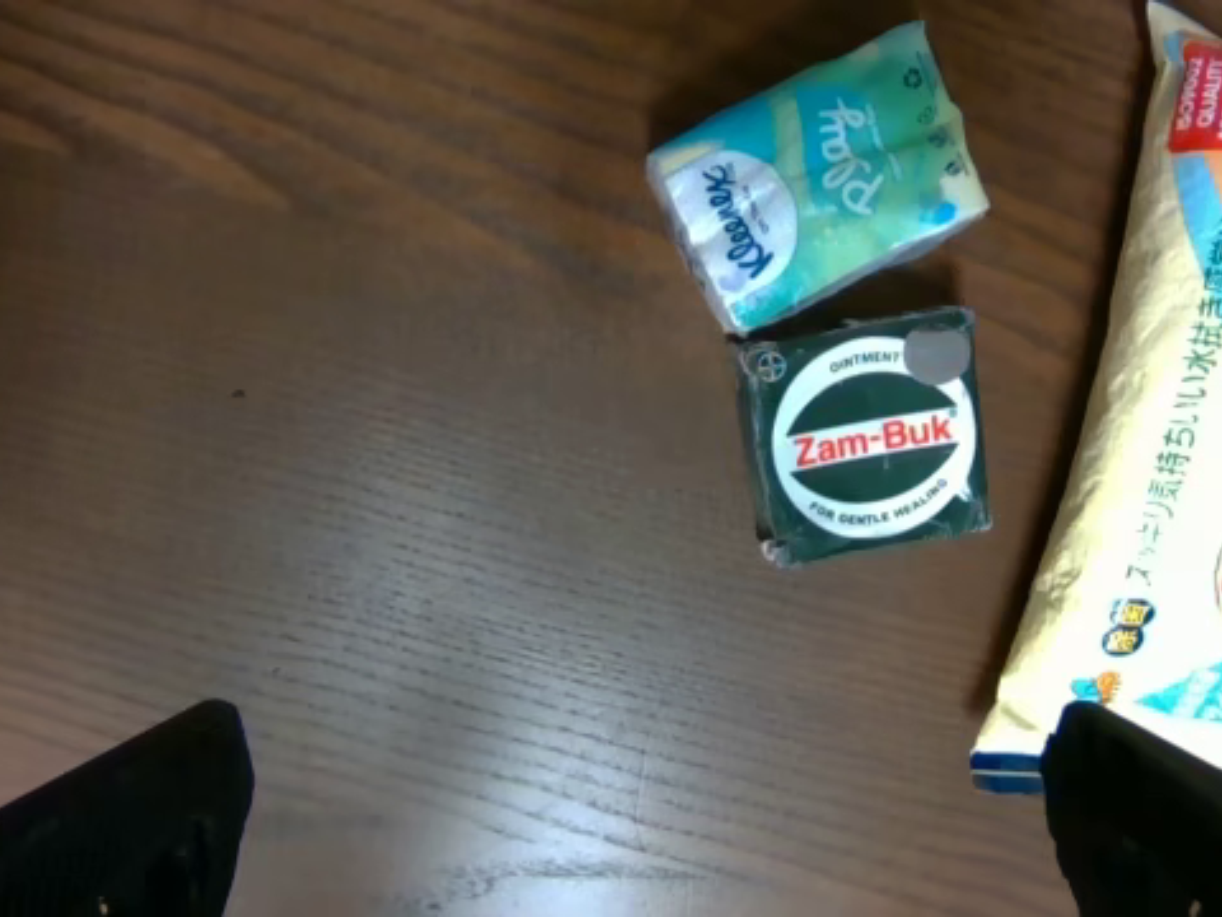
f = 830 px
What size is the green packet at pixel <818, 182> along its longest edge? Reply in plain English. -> Looks like 7.7 centimeters.
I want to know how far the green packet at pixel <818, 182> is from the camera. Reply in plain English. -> It's about 20.3 centimeters away.
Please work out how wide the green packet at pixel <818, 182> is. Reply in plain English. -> Best guess: 5.1 centimeters.
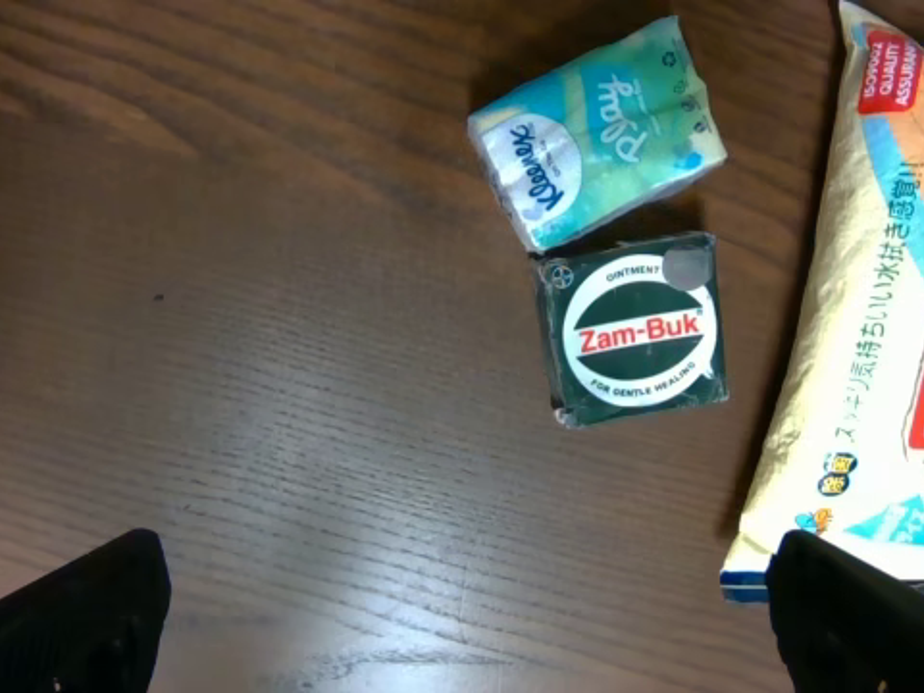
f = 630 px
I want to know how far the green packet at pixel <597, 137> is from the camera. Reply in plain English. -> It's about 20.3 centimeters away.
